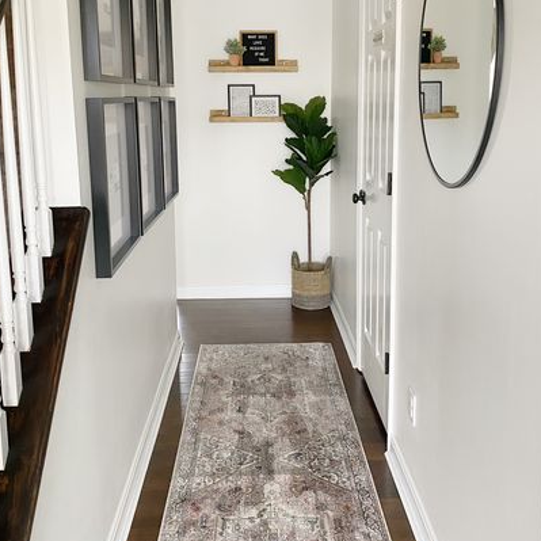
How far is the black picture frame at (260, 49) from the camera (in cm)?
448.4
